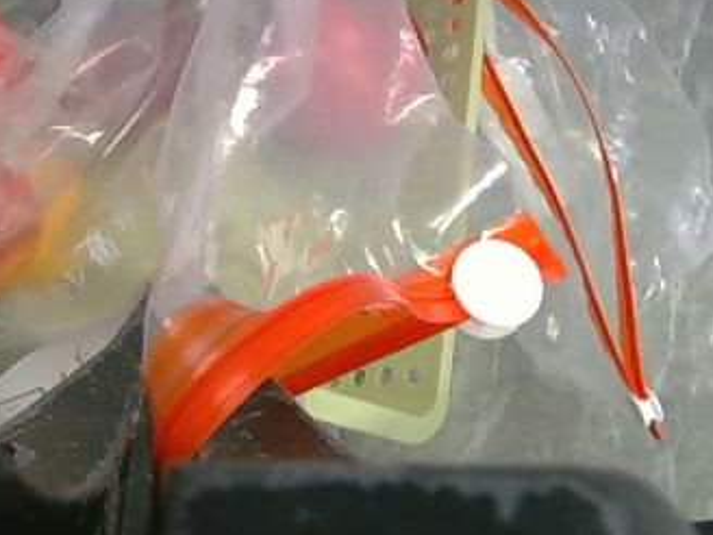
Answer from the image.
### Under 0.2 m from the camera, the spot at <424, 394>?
no

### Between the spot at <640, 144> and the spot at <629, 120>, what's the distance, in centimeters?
Roughly 1.8 cm in a straight line.

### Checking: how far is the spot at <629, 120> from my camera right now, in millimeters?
Somewhere near 604 mm.

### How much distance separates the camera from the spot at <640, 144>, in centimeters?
Approximately 60.7 cm.

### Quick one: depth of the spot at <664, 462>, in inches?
It's roughly 22.2 in from the lens.

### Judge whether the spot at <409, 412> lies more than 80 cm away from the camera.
no

